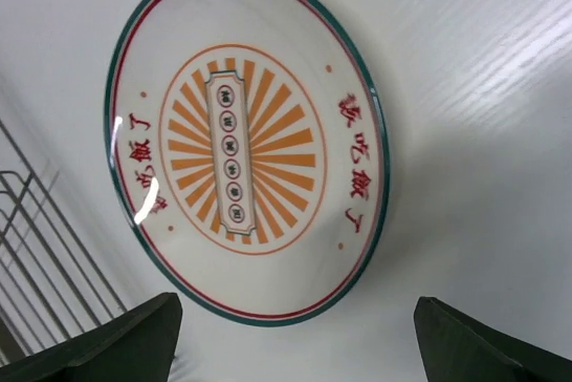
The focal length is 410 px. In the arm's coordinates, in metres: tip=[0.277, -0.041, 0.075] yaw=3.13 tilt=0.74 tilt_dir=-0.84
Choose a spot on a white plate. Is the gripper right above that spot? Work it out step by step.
White plate: pixel (246, 141)
Spot straight below the gripper: (381, 241)
Error right in the image ≈ -0.084 m
Error up in the image ≈ 0.048 m
Image right, in the arm's axes = (cos(yaw), sin(yaw)) = (cos(3.13), sin(3.13)) = (-1.000, 0.012)
Image up, in the arm's axes = (-sin(yaw), cos(yaw)) = (-0.012, -1.000)
Move = error right × image right + error up × image up = -0.084 × (-1.000, 0.012) + 0.048 × (-0.012, -1.000) = (0.083, -0.049) m
Goal = tip + move = (0.277, -0.041) + (0.083, -0.049) = (0.360, -0.090) m
Distance to move = √(0.083² + (-0.049)²) = 0.096 m
Lined up (within 0.02 m)? 0.096 ≥ 0.02, so no
